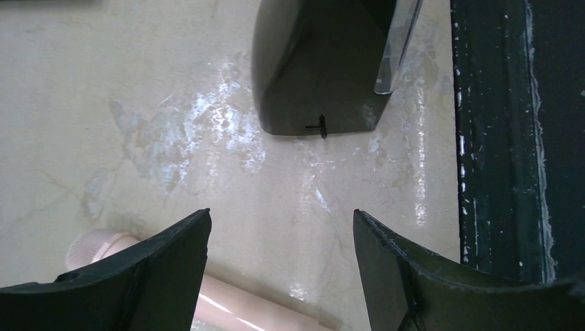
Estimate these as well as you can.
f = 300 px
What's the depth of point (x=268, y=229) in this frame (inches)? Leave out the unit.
10.6
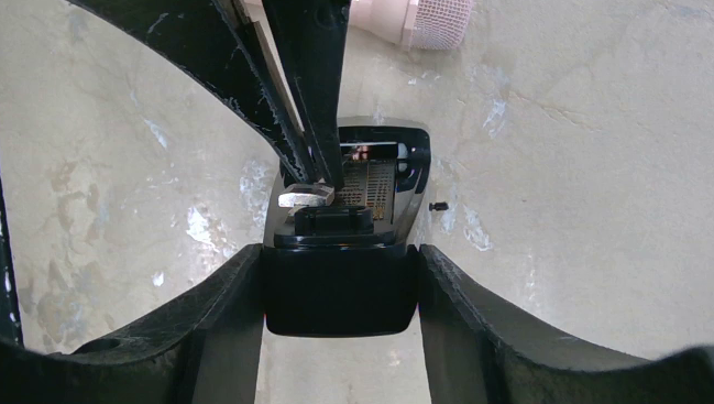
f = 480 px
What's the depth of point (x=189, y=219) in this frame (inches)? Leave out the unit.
12.8
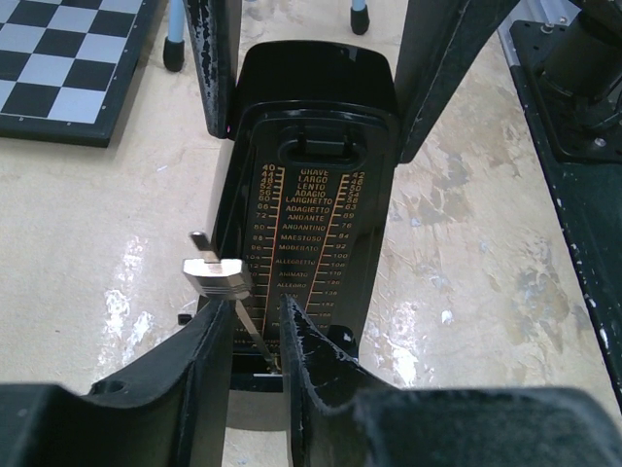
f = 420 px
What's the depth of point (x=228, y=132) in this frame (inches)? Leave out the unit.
4.4
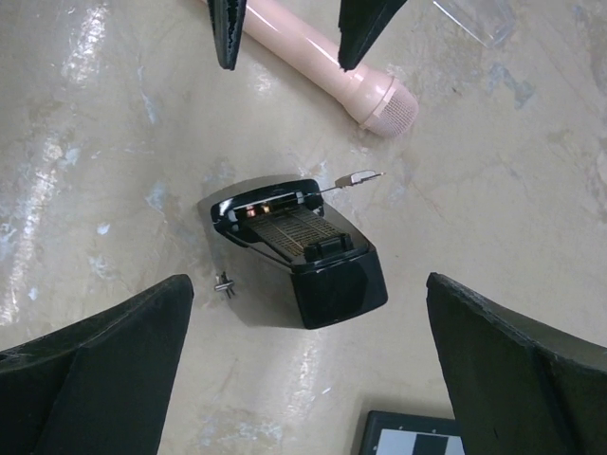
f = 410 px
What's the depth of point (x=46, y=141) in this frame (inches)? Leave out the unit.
12.4
